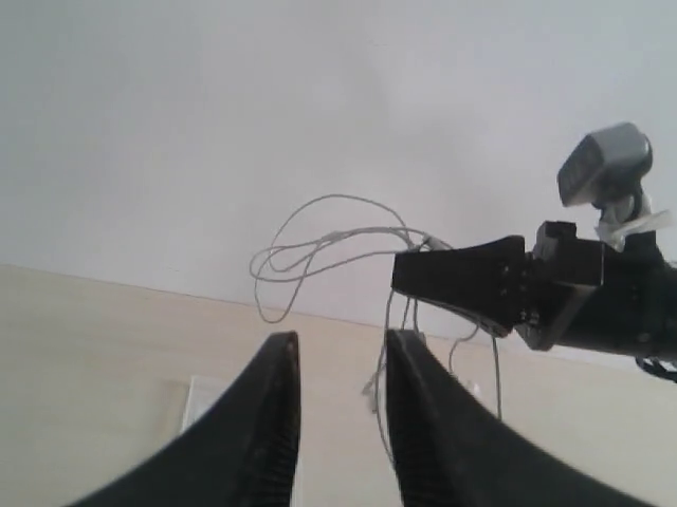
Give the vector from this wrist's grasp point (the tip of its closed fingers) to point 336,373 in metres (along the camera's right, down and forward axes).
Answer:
(-0.001, 0.143, 0.512)

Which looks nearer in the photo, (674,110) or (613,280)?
(613,280)

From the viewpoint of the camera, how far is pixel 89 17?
0.498 meters

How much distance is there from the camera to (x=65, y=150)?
1.843ft

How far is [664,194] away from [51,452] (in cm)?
73.4

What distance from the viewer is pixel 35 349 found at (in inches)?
21.08

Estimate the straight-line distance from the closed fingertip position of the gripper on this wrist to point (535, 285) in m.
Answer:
0.193

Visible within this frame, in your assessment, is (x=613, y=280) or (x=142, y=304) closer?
(x=613, y=280)

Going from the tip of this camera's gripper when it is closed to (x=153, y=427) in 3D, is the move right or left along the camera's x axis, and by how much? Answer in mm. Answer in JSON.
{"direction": "left", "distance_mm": 174}

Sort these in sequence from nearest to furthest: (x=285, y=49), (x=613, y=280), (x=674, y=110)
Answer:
(x=613, y=280), (x=285, y=49), (x=674, y=110)

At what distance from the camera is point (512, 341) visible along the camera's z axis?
30.80 inches

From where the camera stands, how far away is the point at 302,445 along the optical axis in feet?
1.721

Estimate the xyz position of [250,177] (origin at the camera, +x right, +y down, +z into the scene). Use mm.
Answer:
(-100, -59, 601)

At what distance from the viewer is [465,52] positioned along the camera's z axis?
552 mm

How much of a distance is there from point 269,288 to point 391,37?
1.134 ft

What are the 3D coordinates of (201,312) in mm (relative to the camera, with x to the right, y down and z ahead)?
(-171, 105, 661)

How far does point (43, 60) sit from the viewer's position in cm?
51.4

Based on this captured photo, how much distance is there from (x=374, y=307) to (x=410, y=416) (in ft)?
2.074

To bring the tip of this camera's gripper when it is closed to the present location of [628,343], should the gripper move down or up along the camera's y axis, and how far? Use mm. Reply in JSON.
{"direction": "down", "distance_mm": 29}

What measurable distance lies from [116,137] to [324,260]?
281mm

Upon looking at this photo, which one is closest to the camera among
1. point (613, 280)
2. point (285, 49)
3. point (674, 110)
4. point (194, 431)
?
point (194, 431)

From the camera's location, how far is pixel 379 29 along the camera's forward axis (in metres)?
0.531

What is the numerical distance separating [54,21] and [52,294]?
302 mm

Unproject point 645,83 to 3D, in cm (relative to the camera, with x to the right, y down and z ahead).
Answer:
(34.7, -16.4, 59.1)

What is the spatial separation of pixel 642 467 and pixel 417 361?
27.42 inches

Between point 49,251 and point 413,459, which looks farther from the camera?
point 49,251

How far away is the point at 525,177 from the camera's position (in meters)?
0.638
